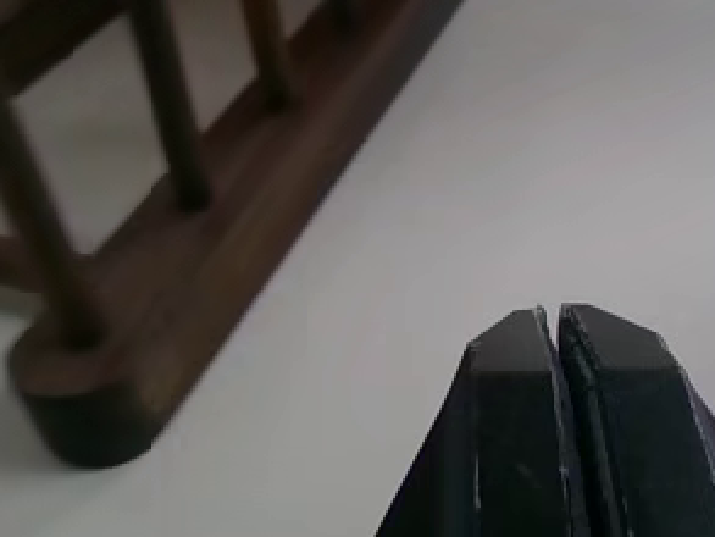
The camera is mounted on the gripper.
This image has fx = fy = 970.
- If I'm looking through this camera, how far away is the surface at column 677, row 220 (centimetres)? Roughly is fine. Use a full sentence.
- From the viewpoint of this photo, the surface at column 677, row 220 is 20 cm away.
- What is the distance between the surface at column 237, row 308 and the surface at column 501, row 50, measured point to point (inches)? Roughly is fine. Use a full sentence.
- The direct distance between the surface at column 237, row 308 and the surface at column 501, row 50 works out to 5 in.
